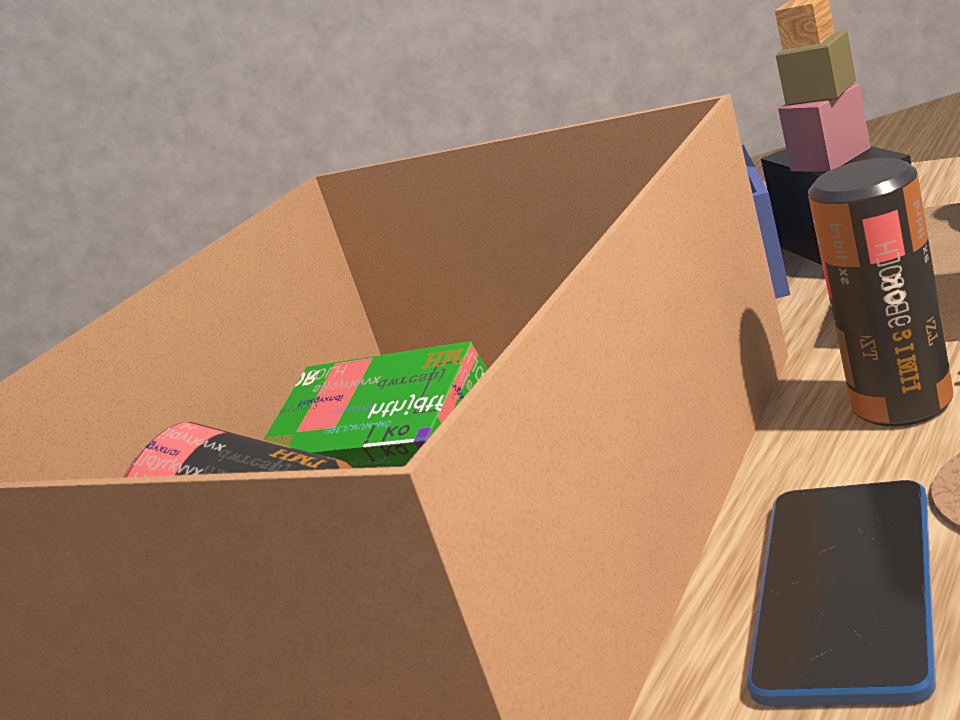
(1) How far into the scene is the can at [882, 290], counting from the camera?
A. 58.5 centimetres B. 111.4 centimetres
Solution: A. 58.5 centimetres
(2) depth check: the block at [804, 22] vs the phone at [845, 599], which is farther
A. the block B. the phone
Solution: A. the block
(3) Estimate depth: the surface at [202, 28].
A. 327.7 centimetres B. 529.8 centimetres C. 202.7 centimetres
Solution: A. 327.7 centimetres
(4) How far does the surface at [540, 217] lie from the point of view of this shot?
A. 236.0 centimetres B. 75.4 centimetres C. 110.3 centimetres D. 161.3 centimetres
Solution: B. 75.4 centimetres
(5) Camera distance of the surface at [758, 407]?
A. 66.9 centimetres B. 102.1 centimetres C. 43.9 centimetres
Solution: A. 66.9 centimetres
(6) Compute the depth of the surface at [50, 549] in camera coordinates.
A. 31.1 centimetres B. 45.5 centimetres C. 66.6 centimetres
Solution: B. 45.5 centimetres
